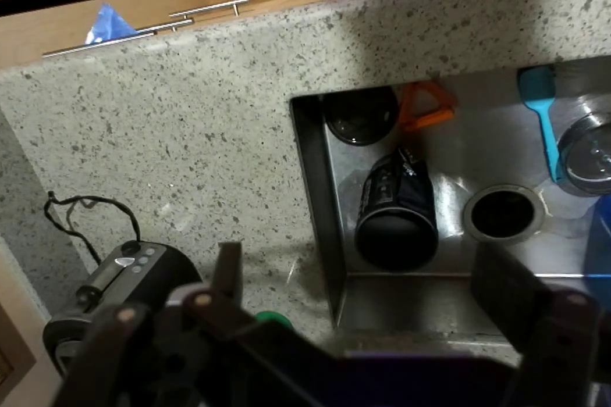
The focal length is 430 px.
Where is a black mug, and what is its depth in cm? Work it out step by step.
Position in the image: (395, 228)
Endpoints: (359, 213), (434, 205)
Size in the image = sqrt((434 - 359)^2 + (213 - 205)^2) = 75 px
Physical size: about 9.9 cm
Depth = focal length * physical size / size in the image = 430 * 9.9 / 75 = 56.8 cm
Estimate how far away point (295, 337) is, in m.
0.092
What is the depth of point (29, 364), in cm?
65.8
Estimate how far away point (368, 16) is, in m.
0.435
